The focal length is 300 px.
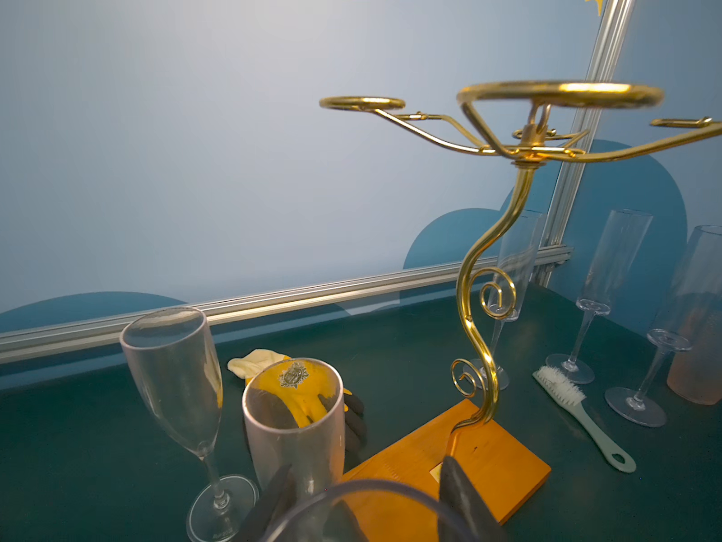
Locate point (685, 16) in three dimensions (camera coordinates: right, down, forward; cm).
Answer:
(54.7, -39.8, 55.6)

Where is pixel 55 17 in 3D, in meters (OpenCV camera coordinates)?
(-0.326, -0.251, 0.359)

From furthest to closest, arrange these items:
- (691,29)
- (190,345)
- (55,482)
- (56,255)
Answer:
1. (691,29)
2. (56,255)
3. (55,482)
4. (190,345)

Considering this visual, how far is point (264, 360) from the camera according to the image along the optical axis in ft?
1.549

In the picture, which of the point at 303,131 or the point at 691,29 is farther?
the point at 691,29

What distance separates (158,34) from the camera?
1.288 feet

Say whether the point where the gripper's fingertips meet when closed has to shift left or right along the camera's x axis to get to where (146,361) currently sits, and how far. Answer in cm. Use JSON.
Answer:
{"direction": "left", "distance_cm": 14.1}

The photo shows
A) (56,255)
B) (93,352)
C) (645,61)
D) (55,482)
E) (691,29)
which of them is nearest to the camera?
(55,482)

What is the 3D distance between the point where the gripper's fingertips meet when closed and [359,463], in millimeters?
292

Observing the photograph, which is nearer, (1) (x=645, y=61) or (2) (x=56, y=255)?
(2) (x=56, y=255)

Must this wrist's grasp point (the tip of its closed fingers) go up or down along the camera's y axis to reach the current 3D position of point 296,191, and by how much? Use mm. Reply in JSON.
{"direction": "up", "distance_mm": 178}

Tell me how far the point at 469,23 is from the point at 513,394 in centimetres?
55.9

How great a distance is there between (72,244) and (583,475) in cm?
70.3

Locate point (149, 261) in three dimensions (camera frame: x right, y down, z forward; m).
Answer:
(-0.318, -0.011, 0.464)

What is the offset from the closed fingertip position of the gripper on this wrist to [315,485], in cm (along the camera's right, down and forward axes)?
(-2.3, 4.1, 5.6)

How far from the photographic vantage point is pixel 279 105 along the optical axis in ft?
1.529

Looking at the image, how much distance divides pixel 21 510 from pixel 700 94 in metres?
1.078

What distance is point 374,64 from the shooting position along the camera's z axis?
1.635 feet

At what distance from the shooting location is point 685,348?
1.156 feet

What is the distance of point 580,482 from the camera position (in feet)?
1.054

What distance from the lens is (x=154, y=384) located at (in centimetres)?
20.4

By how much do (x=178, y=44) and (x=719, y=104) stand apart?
32.11 inches

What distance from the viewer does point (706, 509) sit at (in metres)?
0.298

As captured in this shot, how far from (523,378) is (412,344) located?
185 millimetres

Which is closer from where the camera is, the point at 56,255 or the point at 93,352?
the point at 56,255

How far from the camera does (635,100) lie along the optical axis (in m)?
0.080

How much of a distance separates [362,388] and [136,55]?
1.600ft
